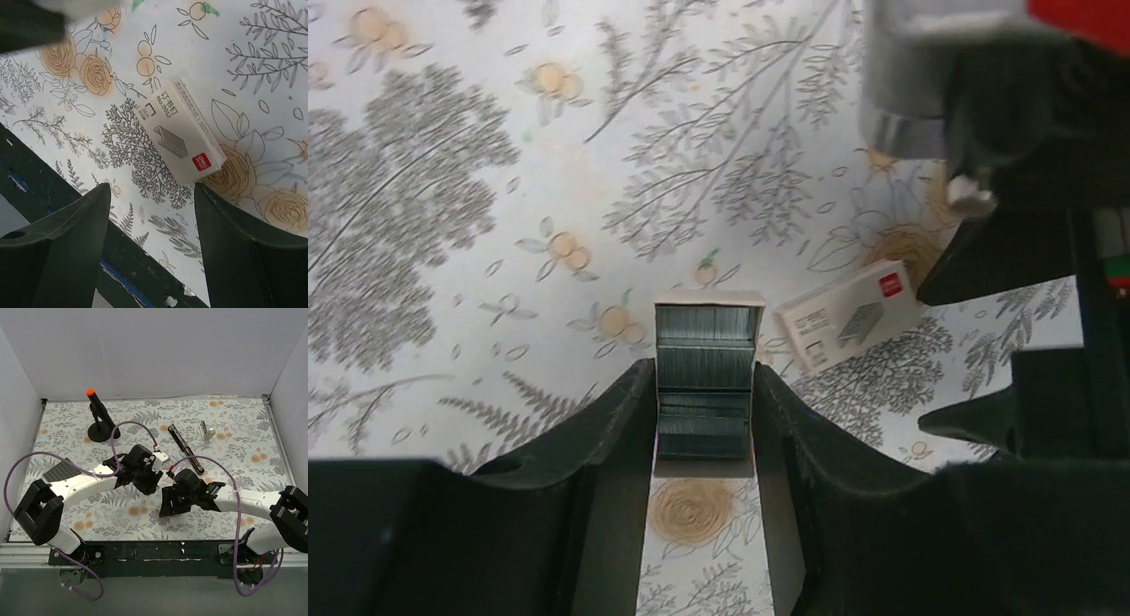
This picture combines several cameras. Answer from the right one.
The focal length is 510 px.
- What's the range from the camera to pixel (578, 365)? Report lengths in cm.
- 21.1 centimeters
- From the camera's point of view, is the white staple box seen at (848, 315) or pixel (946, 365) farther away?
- pixel (946, 365)
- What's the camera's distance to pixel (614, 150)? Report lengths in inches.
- 7.5 inches
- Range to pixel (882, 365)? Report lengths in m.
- 0.234 meters
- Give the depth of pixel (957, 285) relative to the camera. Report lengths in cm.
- 19.7 centimeters
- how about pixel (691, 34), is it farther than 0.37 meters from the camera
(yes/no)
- no
